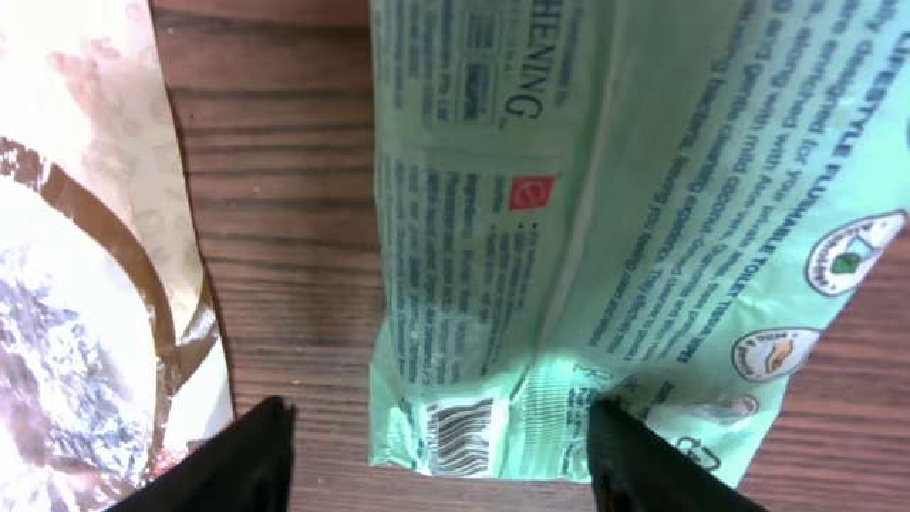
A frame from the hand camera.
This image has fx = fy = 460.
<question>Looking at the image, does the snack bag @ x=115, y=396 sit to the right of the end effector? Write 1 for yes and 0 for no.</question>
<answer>0</answer>
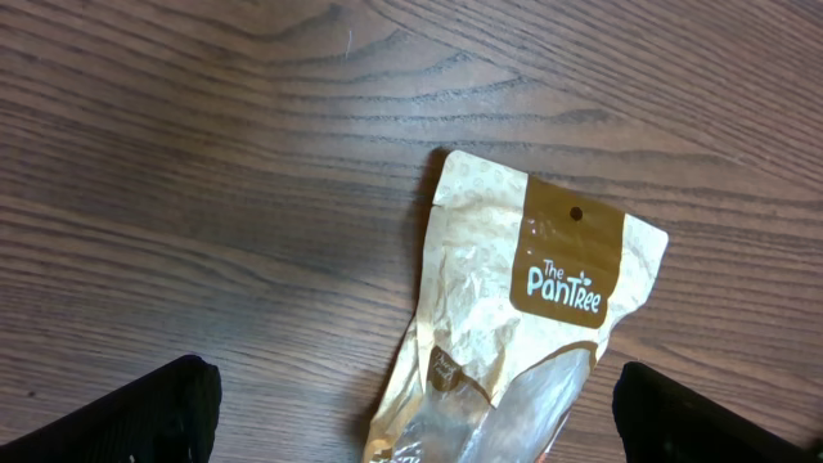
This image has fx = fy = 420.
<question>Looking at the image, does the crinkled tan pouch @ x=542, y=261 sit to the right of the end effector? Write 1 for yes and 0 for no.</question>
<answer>1</answer>
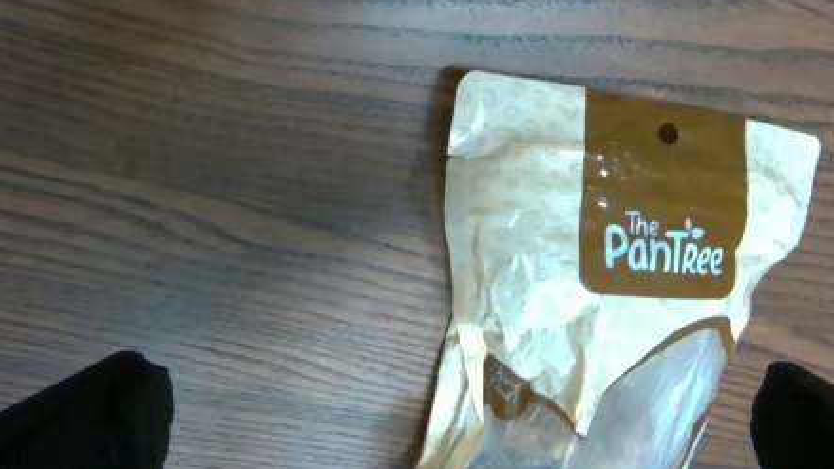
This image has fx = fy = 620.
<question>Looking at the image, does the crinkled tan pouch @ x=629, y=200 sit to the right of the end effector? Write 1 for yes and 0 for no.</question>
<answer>1</answer>
